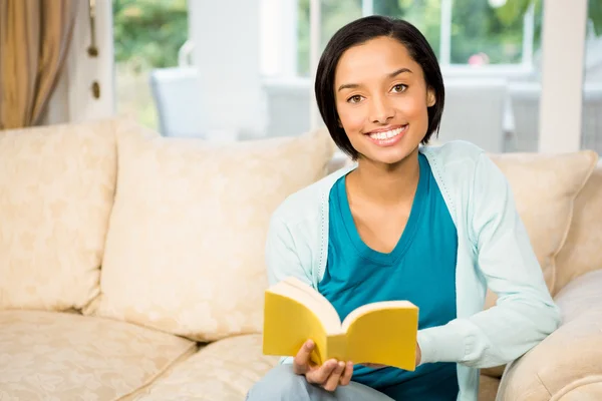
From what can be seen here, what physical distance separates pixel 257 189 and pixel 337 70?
645 millimetres

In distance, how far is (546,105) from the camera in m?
2.43

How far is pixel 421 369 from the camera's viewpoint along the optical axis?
1460 millimetres

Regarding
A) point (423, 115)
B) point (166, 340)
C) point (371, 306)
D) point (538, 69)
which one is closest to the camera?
point (371, 306)

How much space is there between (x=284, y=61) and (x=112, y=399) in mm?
1468

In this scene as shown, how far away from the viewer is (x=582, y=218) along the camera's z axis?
76.2 inches

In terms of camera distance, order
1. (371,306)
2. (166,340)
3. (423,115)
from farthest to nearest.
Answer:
(166,340)
(423,115)
(371,306)

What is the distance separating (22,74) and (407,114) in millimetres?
1782

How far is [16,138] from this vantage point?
2.35 m

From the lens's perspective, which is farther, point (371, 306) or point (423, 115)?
point (423, 115)

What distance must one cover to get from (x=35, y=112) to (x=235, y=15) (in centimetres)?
79

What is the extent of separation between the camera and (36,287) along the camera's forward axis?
2.19 metres

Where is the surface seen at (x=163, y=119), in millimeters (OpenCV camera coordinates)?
(-546, -320, 3115)

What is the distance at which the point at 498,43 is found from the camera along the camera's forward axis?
8.34 feet

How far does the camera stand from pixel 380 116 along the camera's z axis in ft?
4.53

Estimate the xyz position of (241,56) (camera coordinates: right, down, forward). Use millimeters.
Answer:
(-220, -531, 2900)

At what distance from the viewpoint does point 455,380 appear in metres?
1.50

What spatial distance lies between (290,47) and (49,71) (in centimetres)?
85

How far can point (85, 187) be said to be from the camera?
224cm

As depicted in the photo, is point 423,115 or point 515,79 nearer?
point 423,115

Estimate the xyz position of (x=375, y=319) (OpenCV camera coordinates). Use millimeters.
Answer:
(109, 173, 1147)

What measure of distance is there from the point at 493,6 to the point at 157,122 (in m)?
1.38

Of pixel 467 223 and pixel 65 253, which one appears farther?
pixel 65 253
